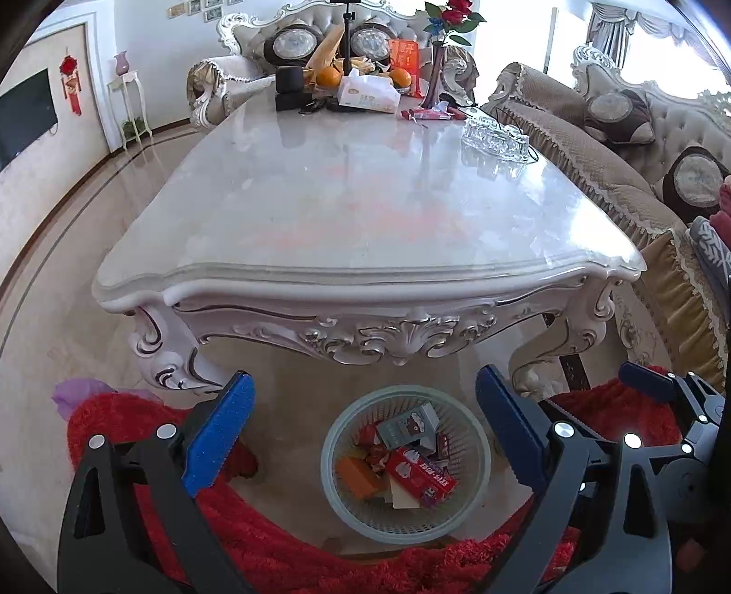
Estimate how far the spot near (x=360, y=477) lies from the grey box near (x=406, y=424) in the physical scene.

The real-world distance between the grey box near (x=406, y=424) and the spot near (x=360, y=477) is approximately 10.6 cm.

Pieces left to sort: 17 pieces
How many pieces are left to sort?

17 pieces

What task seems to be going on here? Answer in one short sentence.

Someone seems to be putting empty packaging into a bin or taking it out.

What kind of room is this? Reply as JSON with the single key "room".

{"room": "living room"}

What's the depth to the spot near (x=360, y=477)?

The depth at the spot near (x=360, y=477) is 35.2 cm.

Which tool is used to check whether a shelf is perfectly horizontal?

A spirit level

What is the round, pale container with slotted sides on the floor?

A plastic waste basket

